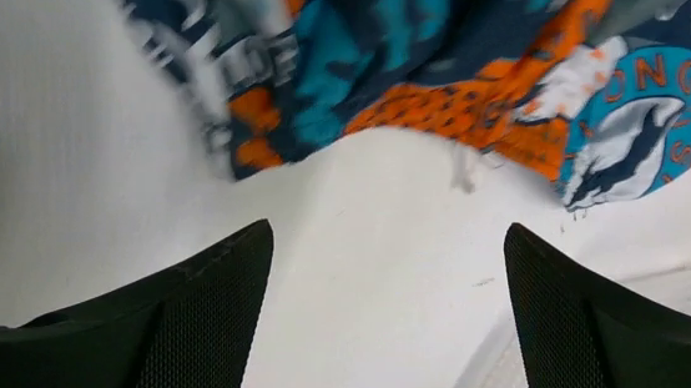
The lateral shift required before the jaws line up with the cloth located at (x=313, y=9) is 2.7 cm left.
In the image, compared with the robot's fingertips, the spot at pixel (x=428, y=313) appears lower.
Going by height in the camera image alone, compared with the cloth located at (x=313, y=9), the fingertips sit lower.
